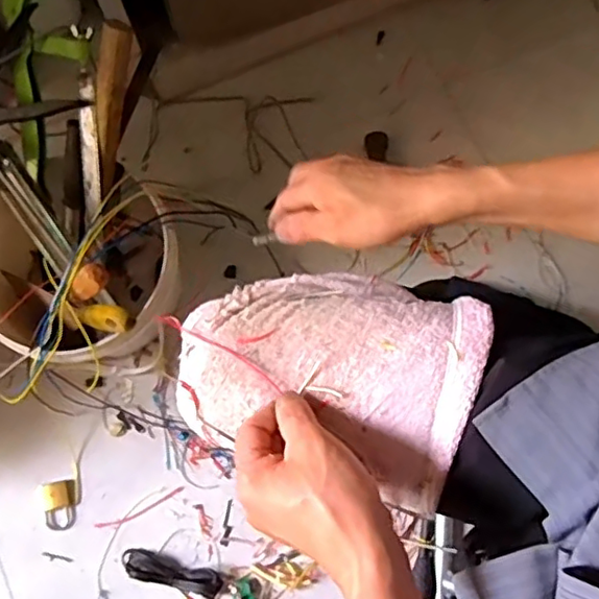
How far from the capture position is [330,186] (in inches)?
18.35

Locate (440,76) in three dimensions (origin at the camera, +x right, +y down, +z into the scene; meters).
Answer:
(0.202, -0.318, 0.901)

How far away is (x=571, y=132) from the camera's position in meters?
0.889

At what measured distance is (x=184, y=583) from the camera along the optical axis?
0.761 m

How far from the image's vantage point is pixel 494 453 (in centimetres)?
41.0

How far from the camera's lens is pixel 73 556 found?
77.8cm

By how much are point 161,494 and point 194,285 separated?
0.268 meters

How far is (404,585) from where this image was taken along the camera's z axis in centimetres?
36.4

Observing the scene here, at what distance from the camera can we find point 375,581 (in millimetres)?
348

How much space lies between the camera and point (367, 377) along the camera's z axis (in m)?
0.442

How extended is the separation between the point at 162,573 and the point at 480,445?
19.98 inches

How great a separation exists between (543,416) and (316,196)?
0.730 ft

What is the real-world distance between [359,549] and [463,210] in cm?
23.4

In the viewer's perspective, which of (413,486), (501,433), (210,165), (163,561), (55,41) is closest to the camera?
(501,433)

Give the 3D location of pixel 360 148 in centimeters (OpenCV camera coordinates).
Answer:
(8.7, -21.4, 89.6)

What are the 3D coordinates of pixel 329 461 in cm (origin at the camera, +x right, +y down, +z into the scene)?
(1.8, 9.6, 37.5)

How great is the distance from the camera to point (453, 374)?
1.399ft

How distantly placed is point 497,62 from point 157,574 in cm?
82.1

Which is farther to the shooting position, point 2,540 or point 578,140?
point 578,140

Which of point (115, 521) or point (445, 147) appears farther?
point (445, 147)

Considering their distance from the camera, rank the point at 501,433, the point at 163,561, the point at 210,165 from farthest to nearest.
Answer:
the point at 210,165 > the point at 163,561 > the point at 501,433

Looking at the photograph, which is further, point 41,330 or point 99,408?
point 99,408

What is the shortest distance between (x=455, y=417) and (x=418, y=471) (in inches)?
1.97
